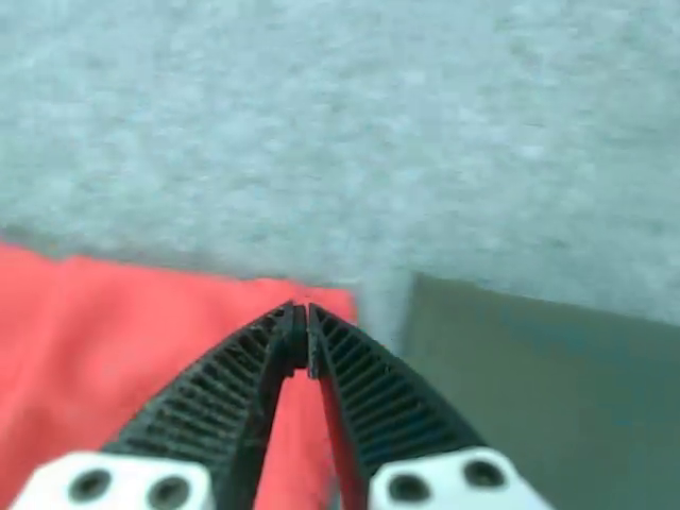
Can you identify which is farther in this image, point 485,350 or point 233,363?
point 485,350

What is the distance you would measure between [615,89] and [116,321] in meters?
0.212

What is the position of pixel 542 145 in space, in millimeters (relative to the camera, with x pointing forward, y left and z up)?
(190, -82, 41)

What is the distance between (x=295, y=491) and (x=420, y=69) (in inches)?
6.57

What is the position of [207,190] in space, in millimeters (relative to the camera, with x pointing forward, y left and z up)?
(180, 47, 22)

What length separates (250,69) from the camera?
181 mm

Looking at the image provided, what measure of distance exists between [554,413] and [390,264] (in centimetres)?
8.1

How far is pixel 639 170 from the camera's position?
0.634 ft

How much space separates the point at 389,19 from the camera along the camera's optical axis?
18.5 cm

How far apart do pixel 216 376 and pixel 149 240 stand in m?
0.094

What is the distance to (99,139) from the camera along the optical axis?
0.177m

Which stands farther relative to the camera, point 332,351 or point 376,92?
point 376,92

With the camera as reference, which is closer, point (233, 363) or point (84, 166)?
point (233, 363)

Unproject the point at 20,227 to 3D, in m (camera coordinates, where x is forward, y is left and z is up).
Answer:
(0.174, 0.113, 0.008)

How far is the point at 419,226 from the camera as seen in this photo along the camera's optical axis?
7.34 inches

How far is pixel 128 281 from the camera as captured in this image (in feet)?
0.583

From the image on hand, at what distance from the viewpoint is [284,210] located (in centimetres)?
18.2

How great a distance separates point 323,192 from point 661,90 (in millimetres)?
142

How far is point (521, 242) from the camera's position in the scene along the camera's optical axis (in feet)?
0.623

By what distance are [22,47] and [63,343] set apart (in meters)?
0.108

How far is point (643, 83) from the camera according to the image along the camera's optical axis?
0.634ft
